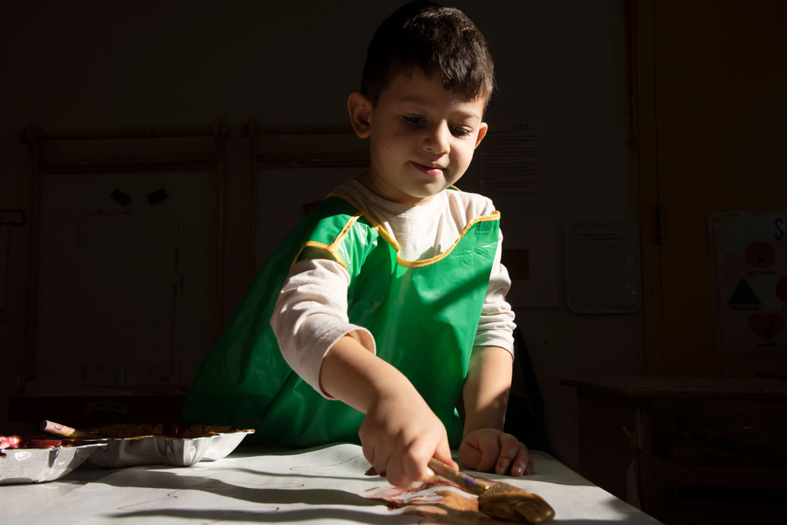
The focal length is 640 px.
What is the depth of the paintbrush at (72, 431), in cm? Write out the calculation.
Edges: (42, 421), (104, 438)
Physical size across the view ~ 6.5 cm
Size in the image = sqrt((104 - 42)**2 + (438 - 421)**2) = 64 px
Distance = focal length * physical size / size in the image = 640 * 6.5 / 64 = 65.0 cm
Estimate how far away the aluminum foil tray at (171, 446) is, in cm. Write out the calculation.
Edges: (88, 459), (242, 441)
Physical size across the view ~ 14.3 cm
Size in the image = sqrt((242 - 88)**2 + (459 - 441)**2) = 155 px
Distance = focal length * physical size / size in the image = 640 * 14.3 / 155 = 59.0 cm
